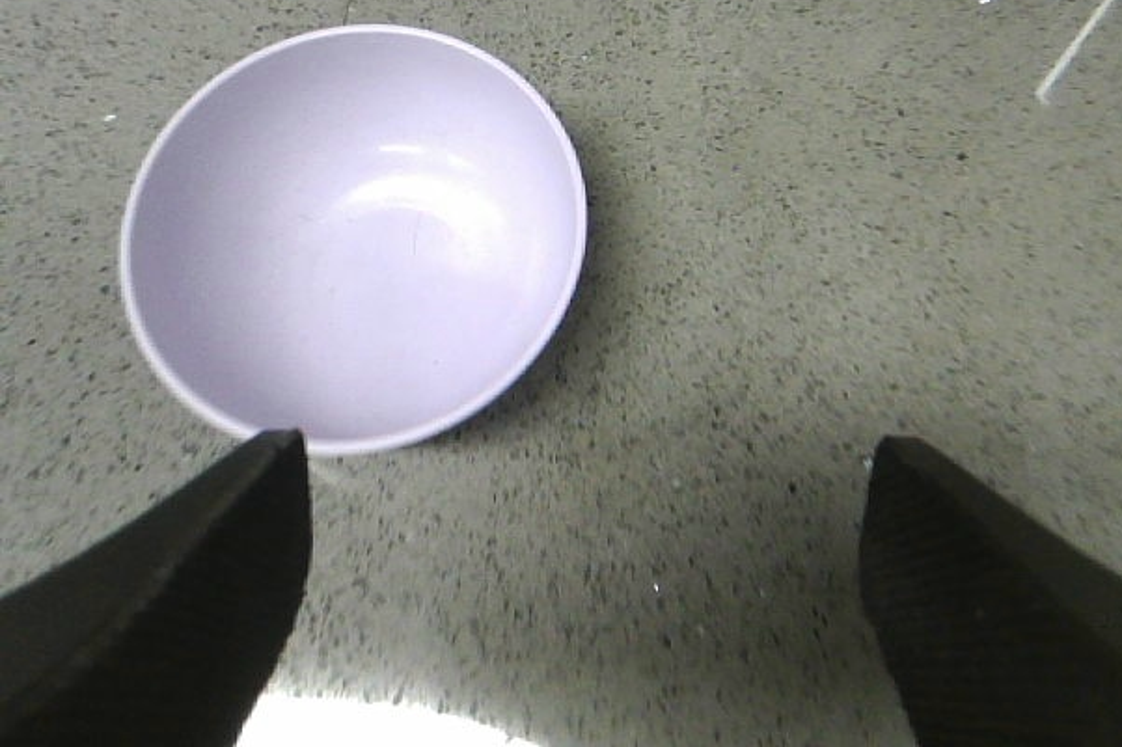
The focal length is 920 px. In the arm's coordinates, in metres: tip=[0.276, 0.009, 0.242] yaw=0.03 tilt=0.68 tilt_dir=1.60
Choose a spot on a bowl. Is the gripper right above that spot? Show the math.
Bowl: pixel (358, 220)
Going straight down, the gripper lands at: (576, 536)
Gap right in the picture: about -0.077 m
Gap up in the picture: about 0.102 m
Picture right, in the arm's axes = (cos(yaw), sin(yaw)) = (cos(0.03), sin(0.03)) = (1.000, 0.030)
Picture up, in the arm's axes = (-sin(yaw), cos(yaw)) = (-0.030, 1.000)
Move = gap right * picture right + gap up * picture up = -0.077 * (1.000, 0.030) + 0.102 * (-0.030, 1.000) = (-0.080, 0.100) m
New position = tip + move = (0.276, 0.009) + (-0.080, 0.100) = (0.196, 0.109) m
Distance to move = sqrt((-0.080)^2 + 0.100^2) = 0.128 m
Lined up (within 0.02 m)? 0.128 >= 0.02, so no
